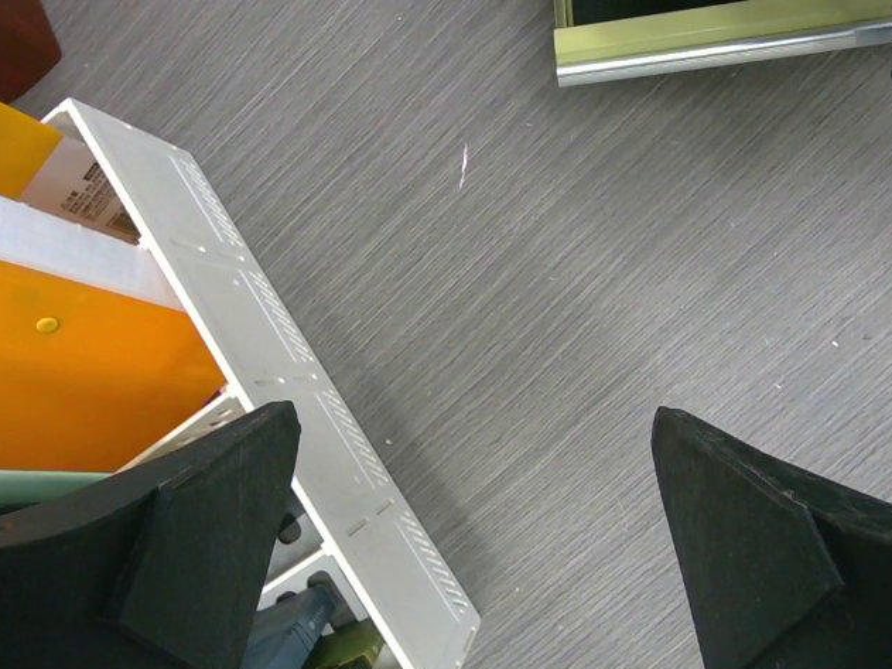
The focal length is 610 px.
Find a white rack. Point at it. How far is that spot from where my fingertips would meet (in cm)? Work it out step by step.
Where the fingertips would meet: pixel (470, 416), depth ≈ 14.9 cm
White rack: pixel (372, 550), depth ≈ 28.2 cm
Forward = object depth − fingertip depth = 28.2 − 14.9 = 13.3 cm
Right of the fingertips ≈ -4.8 cm
Down from the fingertips ≈ 7.9 cm
Total distance = √(forward² + right² + down²) = √(13.3² + (-4.8)² + 7.9²) = 16.2 cm
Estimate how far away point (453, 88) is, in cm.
34.3
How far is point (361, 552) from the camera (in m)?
0.272
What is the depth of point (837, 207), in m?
0.306
